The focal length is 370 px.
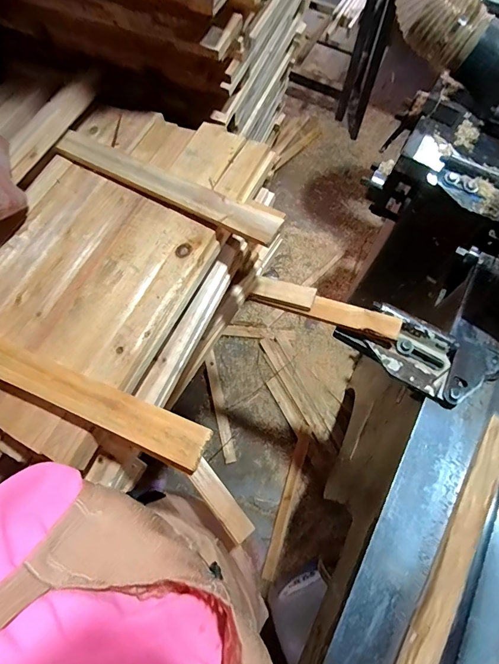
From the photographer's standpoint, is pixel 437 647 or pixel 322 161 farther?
pixel 322 161

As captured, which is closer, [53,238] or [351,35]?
[53,238]

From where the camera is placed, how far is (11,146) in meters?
0.521

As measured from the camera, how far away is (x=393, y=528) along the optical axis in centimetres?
53.7

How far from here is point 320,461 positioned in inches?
50.55

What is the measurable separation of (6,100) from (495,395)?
0.926 m

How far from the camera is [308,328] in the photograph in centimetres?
149.8

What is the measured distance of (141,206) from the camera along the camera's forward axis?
0.519 meters

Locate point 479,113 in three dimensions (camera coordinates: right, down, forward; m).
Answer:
(0.505, -0.479, 0.812)

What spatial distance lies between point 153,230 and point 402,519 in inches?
21.39

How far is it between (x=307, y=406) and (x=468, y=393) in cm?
78.8

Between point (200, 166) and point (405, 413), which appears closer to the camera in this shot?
point (200, 166)

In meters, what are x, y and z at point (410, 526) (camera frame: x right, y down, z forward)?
(0.234, 0.283, 0.538)

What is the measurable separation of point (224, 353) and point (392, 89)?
5.506 feet

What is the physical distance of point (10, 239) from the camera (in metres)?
0.518

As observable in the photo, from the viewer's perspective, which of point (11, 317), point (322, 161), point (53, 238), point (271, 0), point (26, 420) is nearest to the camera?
point (26, 420)

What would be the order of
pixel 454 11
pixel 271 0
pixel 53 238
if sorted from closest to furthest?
1. pixel 53 238
2. pixel 271 0
3. pixel 454 11

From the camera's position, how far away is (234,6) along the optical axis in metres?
0.531

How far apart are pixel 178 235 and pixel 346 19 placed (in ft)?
4.671

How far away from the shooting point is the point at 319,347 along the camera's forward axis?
1.458 meters

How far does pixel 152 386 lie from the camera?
0.467 metres

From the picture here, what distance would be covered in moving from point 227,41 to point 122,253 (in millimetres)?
343

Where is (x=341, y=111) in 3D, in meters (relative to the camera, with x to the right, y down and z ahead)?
(0.449, -1.075, 1.802)
